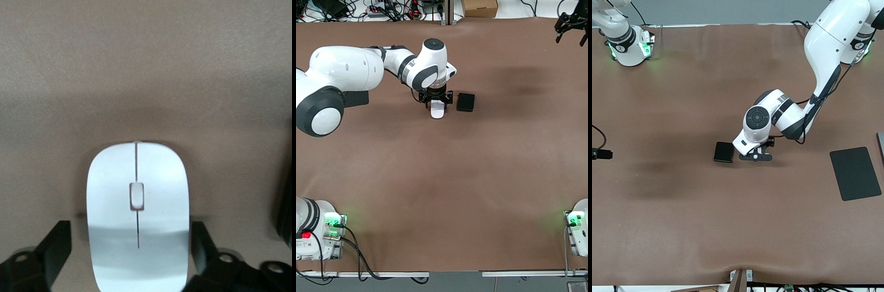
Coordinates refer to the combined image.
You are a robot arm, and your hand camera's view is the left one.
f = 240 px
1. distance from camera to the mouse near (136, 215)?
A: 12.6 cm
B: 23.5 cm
A
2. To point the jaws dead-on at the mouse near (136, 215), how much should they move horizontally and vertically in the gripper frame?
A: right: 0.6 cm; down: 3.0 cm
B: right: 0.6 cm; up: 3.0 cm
B
